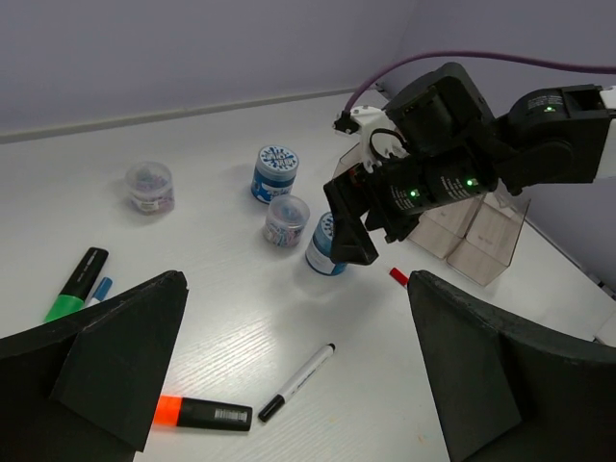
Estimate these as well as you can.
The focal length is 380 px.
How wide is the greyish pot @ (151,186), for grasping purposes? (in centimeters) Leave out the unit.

5.8

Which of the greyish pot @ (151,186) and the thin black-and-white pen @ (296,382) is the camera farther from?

greyish pot

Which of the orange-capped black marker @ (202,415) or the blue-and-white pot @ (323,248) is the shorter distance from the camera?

orange-capped black marker

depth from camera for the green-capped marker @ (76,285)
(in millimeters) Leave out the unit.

417

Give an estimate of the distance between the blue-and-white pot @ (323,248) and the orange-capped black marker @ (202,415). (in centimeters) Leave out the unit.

24.1

